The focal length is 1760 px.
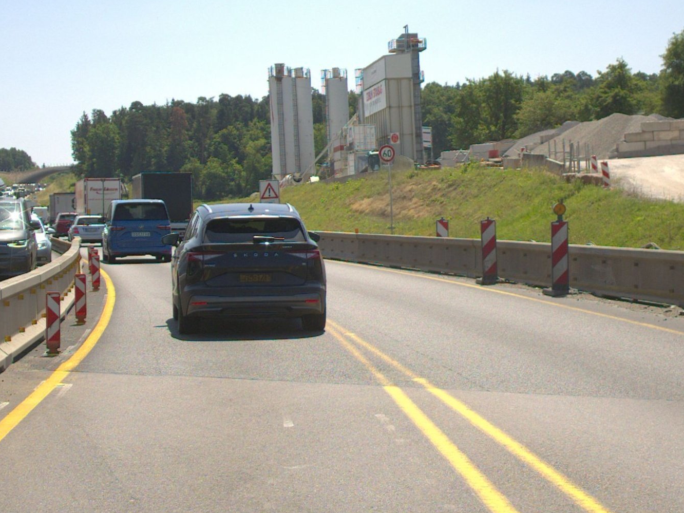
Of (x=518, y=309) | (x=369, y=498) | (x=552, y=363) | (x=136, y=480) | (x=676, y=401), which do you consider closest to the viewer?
(x=369, y=498)

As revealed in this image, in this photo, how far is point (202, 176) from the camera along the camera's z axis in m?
78.2

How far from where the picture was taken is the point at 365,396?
1452 centimetres

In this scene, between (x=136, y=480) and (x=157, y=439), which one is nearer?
(x=136, y=480)

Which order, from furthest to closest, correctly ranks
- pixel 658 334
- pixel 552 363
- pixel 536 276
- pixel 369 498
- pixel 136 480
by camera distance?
pixel 536 276 → pixel 658 334 → pixel 552 363 → pixel 136 480 → pixel 369 498

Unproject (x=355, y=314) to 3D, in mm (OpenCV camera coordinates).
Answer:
(196, 815, 25095)

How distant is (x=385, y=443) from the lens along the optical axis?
1157 centimetres

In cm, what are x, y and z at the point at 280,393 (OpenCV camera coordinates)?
(-52, 114, 1477)

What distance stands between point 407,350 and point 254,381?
329cm

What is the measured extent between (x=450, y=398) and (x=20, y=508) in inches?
226

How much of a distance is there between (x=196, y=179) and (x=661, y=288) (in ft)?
175

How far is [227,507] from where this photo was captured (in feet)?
30.1

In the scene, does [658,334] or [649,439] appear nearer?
[649,439]

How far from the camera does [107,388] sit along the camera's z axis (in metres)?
15.4

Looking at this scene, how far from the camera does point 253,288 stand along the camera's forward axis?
20.3 metres

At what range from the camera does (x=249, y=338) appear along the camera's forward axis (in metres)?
20.8

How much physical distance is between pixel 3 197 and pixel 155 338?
55.3 ft

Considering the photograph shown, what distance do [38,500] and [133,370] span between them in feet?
24.2

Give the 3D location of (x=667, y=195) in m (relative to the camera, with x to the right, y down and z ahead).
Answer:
(12.12, -2.26, 65.56)

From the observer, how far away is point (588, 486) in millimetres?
9662

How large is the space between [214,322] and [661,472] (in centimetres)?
1103

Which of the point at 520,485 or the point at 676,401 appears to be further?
the point at 676,401

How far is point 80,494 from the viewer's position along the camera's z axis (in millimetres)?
9660
